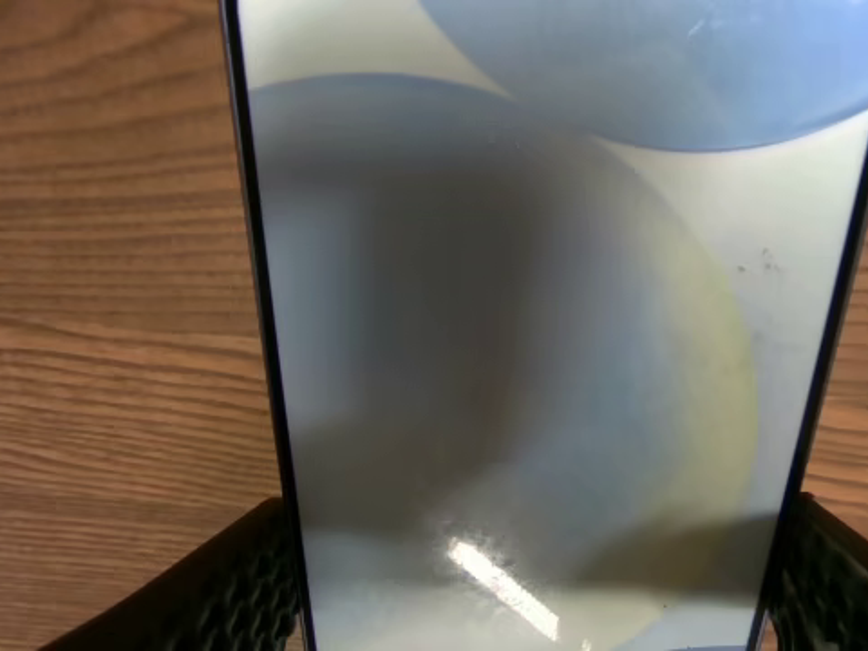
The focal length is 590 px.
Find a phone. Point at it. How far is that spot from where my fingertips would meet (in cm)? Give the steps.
Where the fingertips would meet: at (514, 534), depth ≈ 9.5 cm
Phone: at (561, 179), depth ≈ 6.6 cm
Ahead = object depth − fingertip depth = 6.6 − 9.5 = -2.9 cm
Right of the fingertips ≈ 0.6 cm
Down from the fingertips ≈ -5.0 cm
Straight-line distance = √(ahead² + right² + down²) = √((-2.9)² + 0.6² + (-5.0)²) = 5.8 cm
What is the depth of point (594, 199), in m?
0.067
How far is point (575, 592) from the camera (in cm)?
8.7
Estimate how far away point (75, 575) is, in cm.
24.6
